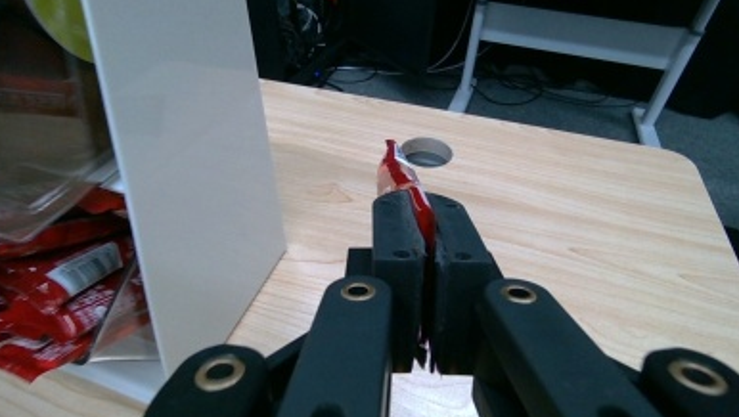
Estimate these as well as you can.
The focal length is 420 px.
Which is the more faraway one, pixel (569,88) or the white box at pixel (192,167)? Pixel (569,88) lies farther out.
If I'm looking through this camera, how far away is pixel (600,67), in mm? Around 1827 millimetres.
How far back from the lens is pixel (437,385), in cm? 23.0 centimetres.
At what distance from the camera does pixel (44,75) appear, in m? The depth is 0.131 metres.
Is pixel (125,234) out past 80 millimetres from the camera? Yes.
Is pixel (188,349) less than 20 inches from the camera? Yes.
